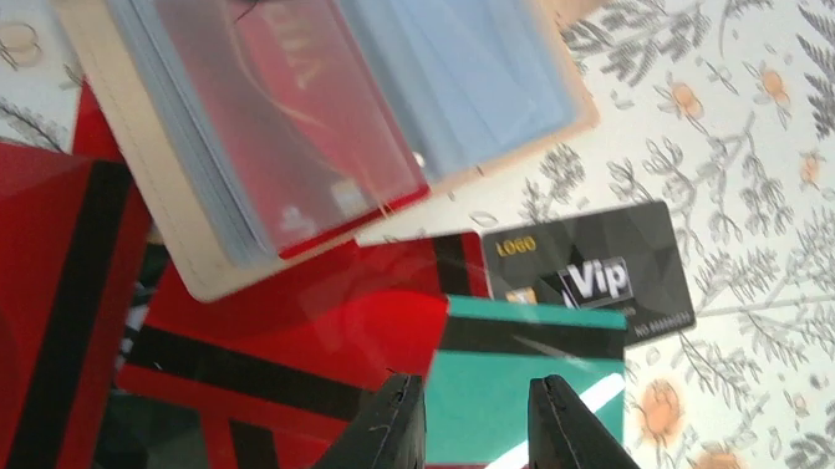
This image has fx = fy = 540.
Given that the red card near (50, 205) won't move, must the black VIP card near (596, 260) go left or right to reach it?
left

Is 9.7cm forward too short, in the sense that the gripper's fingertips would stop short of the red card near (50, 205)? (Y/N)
N

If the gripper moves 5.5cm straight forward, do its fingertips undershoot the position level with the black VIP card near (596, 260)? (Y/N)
Y

